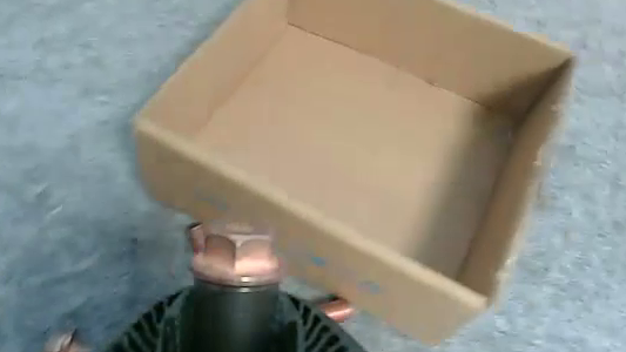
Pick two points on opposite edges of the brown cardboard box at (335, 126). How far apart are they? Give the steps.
True size ≈ 15.6 cm
Edge pixels: (185, 62), (528, 209)
Apparent size = √((528 − 185)² + (209 − 62)²) = 373 px
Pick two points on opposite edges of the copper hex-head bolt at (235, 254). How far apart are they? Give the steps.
True size ≈ 1.4 cm
Edge pixels: (235, 222), (235, 285)
Apparent size = 285 − 222 = 63 px
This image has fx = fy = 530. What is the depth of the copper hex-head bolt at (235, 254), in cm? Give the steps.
Distance = focal length × true size / apparent size = 530 × 1.4 / 63 = 11.8 cm
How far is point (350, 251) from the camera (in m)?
0.20
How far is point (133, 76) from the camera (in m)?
0.30
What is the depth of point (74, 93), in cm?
28.8
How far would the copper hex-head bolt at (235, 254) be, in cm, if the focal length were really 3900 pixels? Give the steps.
Distance = focal length × true size / apparent size = 3900 × 1.4 / 63 = 86.7 cm
